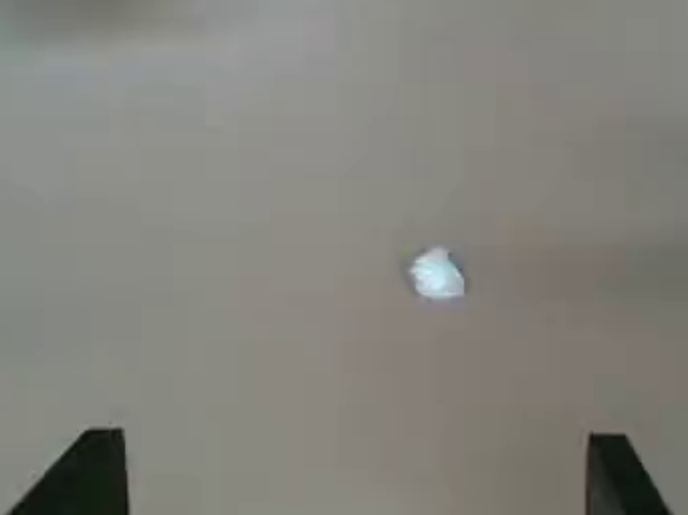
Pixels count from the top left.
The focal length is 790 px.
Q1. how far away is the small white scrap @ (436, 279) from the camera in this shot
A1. 52.2 cm

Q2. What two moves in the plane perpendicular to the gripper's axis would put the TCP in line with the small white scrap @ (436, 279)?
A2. 2.4 cm right and 5.4 cm down

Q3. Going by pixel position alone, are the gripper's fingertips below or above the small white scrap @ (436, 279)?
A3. below

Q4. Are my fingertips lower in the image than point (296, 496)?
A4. no

